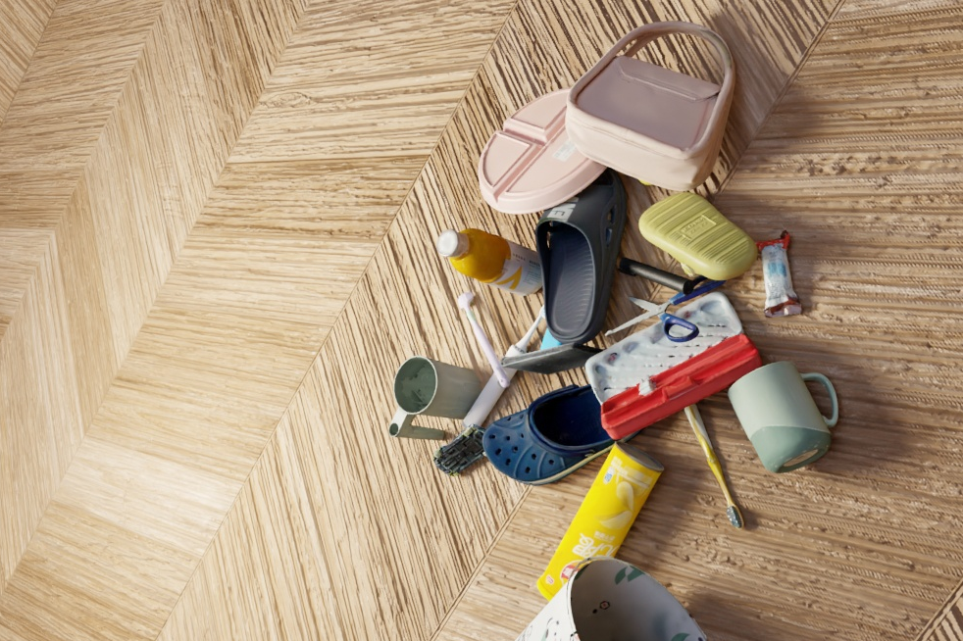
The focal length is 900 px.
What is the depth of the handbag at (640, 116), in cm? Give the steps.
Edge pixels: (566, 101), (732, 101)
True size parallel to the image plane ≈ 21.2 cm
Apparent size = 732 - 566 = 166 px
Distance from the camera = focal length · true size / apparent size = 900 · 21.2 / 166 = 114.9 cm
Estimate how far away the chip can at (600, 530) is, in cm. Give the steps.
Edge pixels: (636, 448), (550, 599)
True size parallel to the image plane ≈ 21.9 cm
Apparent size = √((636 - 550)² + (599 - 448)²) = 174 px
Distance from the camera = focal length · true size / apparent size = 900 · 21.9 / 174 = 113.3 cm
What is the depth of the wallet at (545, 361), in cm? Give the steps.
Edge pixels: (504, 367), (599, 349)
True size parallel to the image plane ≈ 12.9 cm
Apparent size = √((599 - 504)² + (367 - 349)²) = 97 px
Distance from the camera = focal length · true size / apparent size = 900 · 12.9 / 97 = 119.7 cm
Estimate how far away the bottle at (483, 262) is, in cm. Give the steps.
Edge pixels: (437, 240), (543, 279)
True size parallel to the image plane ≈ 15.4 cm
Apparent size = √((543 - 437)² + (279 - 240)²) = 113 px
Distance from the camera = focal length · true size / apparent size = 900 · 15.4 / 113 = 122.7 cm
